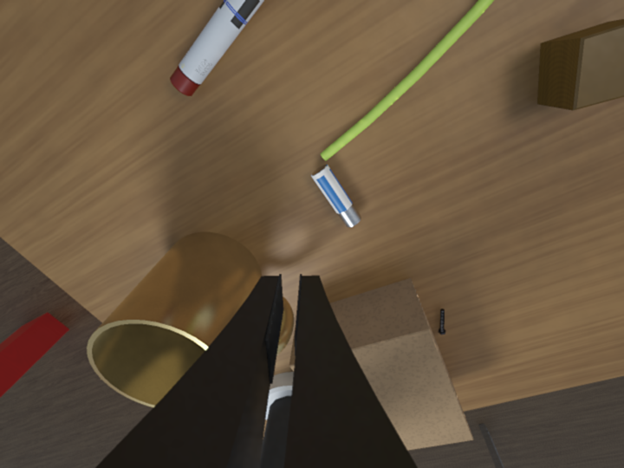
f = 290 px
The mug @ 178,304 is how far from the camera, in inches?

7.1 inches

Please report the left/right offset of the block @ 582,68 from the gripper. Answer in inches.

5.8 inches right

The battery @ 336,196: nearer than 2.4 inches to the end effector's fingertips? (yes/no)

no

Whether the mug @ 178,304 is to the gripper's right. (yes/no)

no

